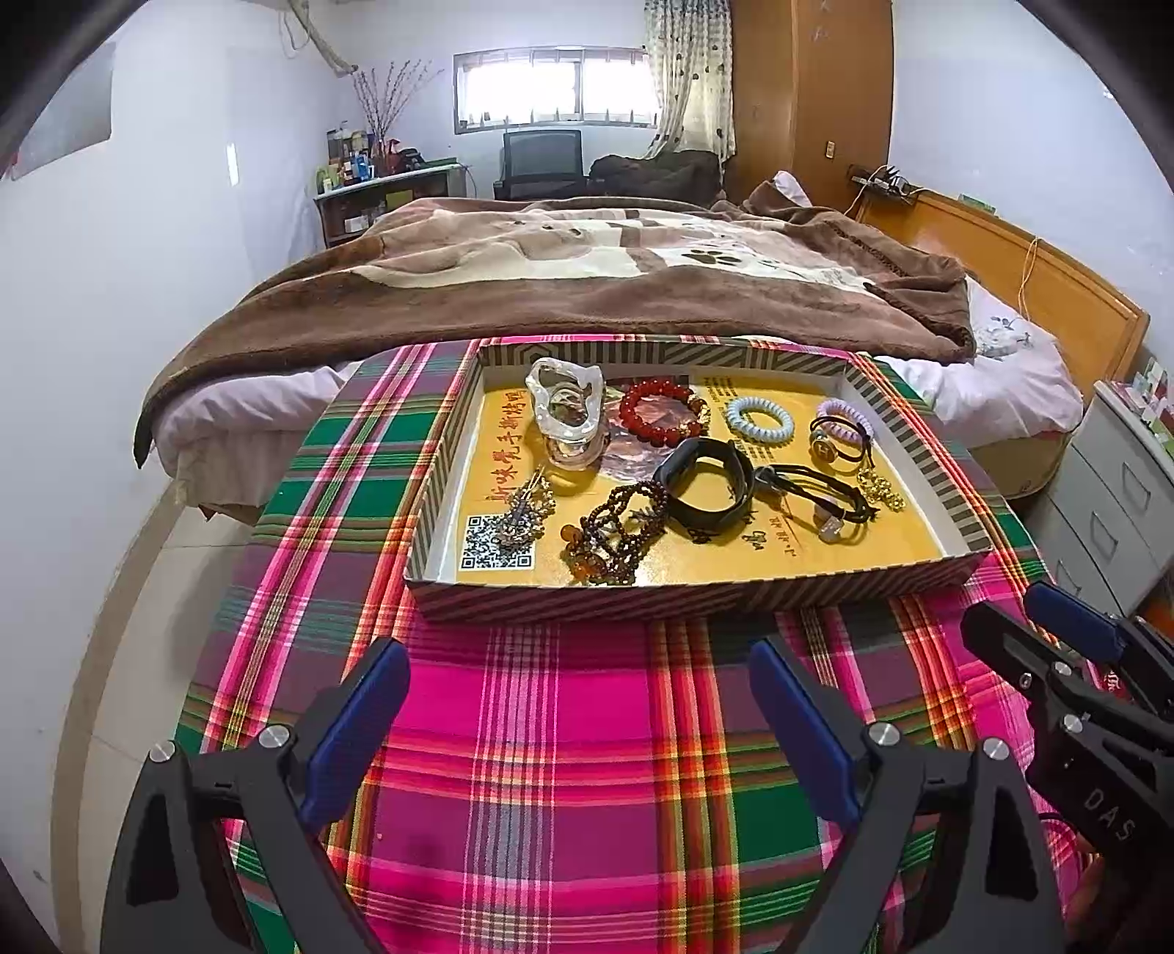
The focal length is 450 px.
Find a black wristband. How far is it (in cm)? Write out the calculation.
Position in the image: (739, 472)
Edge pixels: (672, 453), (742, 517)
Size in pixels = sqrt((742 - 672)**2 + (517 - 453)**2) = 95 px
Actual size ~ 5.4 cm
Depth = focal length * actual size / size in pixels = 450 * 5.4 / 95 = 25.6 cm
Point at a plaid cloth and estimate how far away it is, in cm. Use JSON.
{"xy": [564, 787], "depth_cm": 15.3}
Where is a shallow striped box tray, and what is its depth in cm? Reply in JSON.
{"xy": [955, 528], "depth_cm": 22.1}
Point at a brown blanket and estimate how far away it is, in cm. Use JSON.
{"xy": [438, 269], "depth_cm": 67.9}
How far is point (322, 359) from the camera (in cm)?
46.8
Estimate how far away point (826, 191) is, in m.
1.398
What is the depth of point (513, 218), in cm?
102.6
